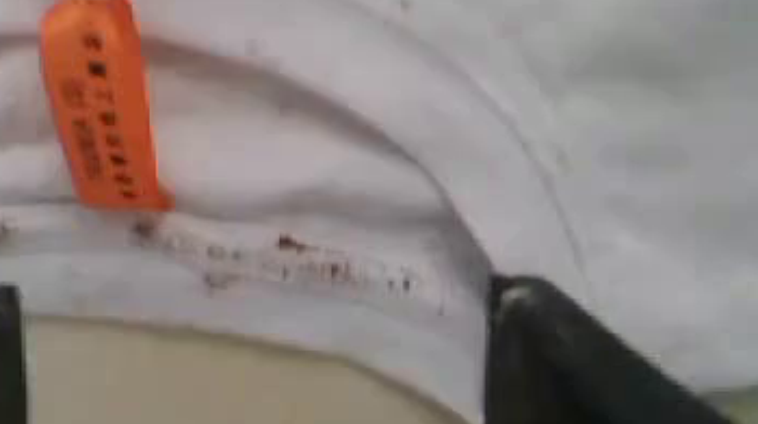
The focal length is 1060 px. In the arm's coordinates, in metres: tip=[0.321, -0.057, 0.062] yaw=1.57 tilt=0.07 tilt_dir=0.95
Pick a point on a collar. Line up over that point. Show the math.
Collar: pixel (202, 254)
Where the gripper would land: (225, 82)
Offset right in the image ≈ -0.005 m
Offset up in the image ≈ -0.034 m
Image right, in the arm's axes = (cos(yaw), sin(yaw)) = (cos(1.57), sin(1.57)) = (0.001, 1.000)
Image up, in the arm's axes = (-sin(yaw), cos(yaw)) = (-1.000, 0.001)
Move = offset right × image right + offset up × image up = -0.005 × (0.001, 1.000) + (-0.034) × (-1.000, 0.001) = (0.034, -0.005) m
New position = tip + move = (0.321, -0.057) + (0.034, -0.005) = (0.355, -0.062) m
Length of the move = √(0.034² + (-0.005)²) = 0.034 m
Lined up to begin with (within 0.02 m)? 0.034 ≥ 0.02, so no
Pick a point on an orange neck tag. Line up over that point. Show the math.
Orange neck tag: pixel (107, 102)
Where the gripper would land: (225, 82)
Offset right in the image ≈ -0.020 m
Offset up in the image ≈ 0.004 m
Image right, in the arm's axes = (cos(yaw), sin(yaw)) = (cos(1.57), sin(1.57)) = (0.001, 1.000)
Image up, in the arm's axes = (-sin(yaw), cos(yaw)) = (-1.000, 0.001)
Move = offset right × image right + offset up × image up = -0.020 × (0.001, 1.000) + 0.004 × (-1.000, 0.001) = (-0.004, -0.020) m
New position = tip + move = (0.321, -0.057) + (-0.004, -0.020) = (0.317, -0.077) m
Length of the move = √((-0.004)² + (-0.020)²) = 0.02040 m
Lined up to begin with (within 0.02 m)? 0.02040 ≥ 0.02, so no
